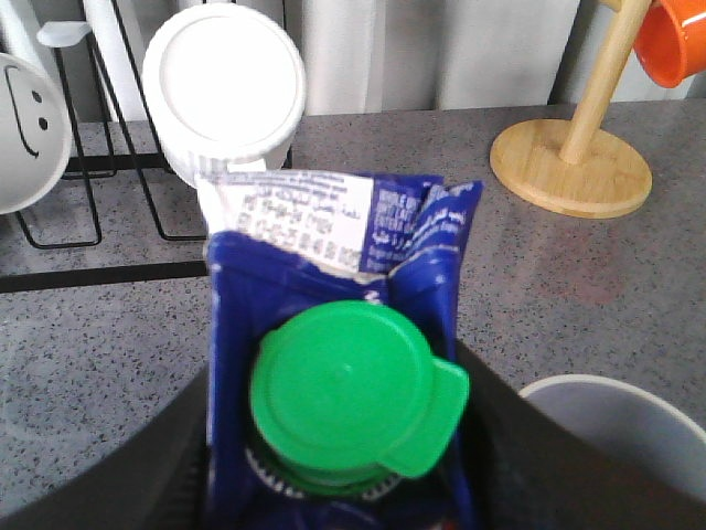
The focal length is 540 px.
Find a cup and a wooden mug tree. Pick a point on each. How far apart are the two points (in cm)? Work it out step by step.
Cup: at (222, 69), depth ≈ 25.2 cm
Wooden mug tree: at (575, 170), depth ≈ 44.7 cm
Offset in the image plane ≈ 24.4 cm
Depth offset = 44.7 - 25.2 = 19.5 cm
Straight-line distance = sqrt(offset in the image plane^2 + depth offset^2) = sqrt(24.4^2 + 19.5^2) = 31.2 cm
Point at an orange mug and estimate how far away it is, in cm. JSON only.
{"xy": [670, 43], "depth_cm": 38.5}
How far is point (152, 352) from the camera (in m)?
0.32
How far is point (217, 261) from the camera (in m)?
0.09
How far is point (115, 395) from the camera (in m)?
0.30
